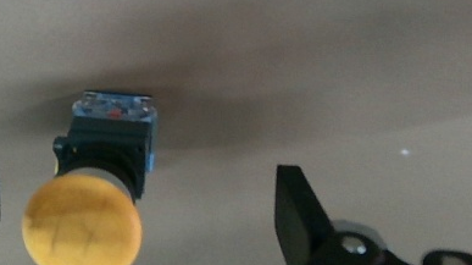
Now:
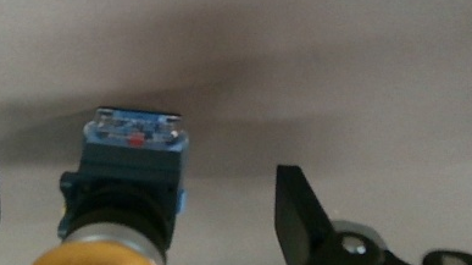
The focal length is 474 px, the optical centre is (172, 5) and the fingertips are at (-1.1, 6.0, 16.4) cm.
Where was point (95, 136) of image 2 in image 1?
[82, 111]
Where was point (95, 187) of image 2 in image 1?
[81, 148]
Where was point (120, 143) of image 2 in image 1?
[101, 116]
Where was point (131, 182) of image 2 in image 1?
[110, 144]
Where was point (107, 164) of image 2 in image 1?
[91, 131]
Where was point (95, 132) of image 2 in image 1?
[82, 108]
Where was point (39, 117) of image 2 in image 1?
[37, 100]
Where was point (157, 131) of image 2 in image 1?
[132, 108]
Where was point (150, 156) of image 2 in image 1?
[126, 125]
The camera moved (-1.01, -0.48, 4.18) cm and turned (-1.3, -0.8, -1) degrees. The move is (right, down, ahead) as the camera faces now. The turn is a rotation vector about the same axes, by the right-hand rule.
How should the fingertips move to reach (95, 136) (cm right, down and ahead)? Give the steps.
Match in image 1: (82, 111)
Lens distortion: small
Without the rotation = (82, 111) rotated by (1.3, 0.8, 1) degrees = (88, 98)
Disparity in y = 98 - 136 = -38 px
Pixels from centre = 98 - 5 = 93 px
Depth = (focal length * move down - pixels from centre * move ahead) / disparity = (474 * (-0.48) - 93 * 4.18) / (-38) = (-227.52 - 388.74) / (-38) = -616.26 / (-38) = 16.2 cm
Right of the camera = (x - centre x) * depth / focal length = (95 - 172) * 16.2 / 474 = -2.6 cm
Down from the camera = (y - centre y) * depth / focal length = (136 - 5) * 16.2 / 474 = 4.5 cm
Offset = (right, down, depth) - fingertips = (-2.6, 4.5, 16.2) - (-1.1, 6.0, 16.4) = (-1.5, -1.5, -0.2) cm
Would closing now pinch that exact spot? maybe
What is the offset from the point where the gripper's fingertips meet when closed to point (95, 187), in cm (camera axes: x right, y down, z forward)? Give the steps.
Match in image 1: (81, 148)
Lens distortion: small
Without the rotation = (81, 148) rotated by (1.3, 0.8, 1) degrees = (86, 134)
Disparity in y = 134 - 187 = -53 px
Pixels from centre = 134 - 5 = 129 px
Depth = (focal length * move down - pixels from centre * move ahead) / disparity = (474 * (-0.48) - 129 * 4.18) / (-53) = (-227.52 - 539.22) / (-53) = -766.74 / (-53) = 14.5 cm
Right of the camera = (x - centre x) * depth / focal length = (95 - 172) * 14.5 / 474 = -2.4 cm
Down from the camera = (y - centre y) * depth / focal length = (187 - 5) * 14.5 / 474 = 5.6 cm
Offset = (right, down, depth) - fingertips = (-2.4, 5.6, 14.5) - (-1.1, 6.0, 16.4) = (-1.3, -0.4, -1.9) cm
Would closing now pinch that exact spot? yes
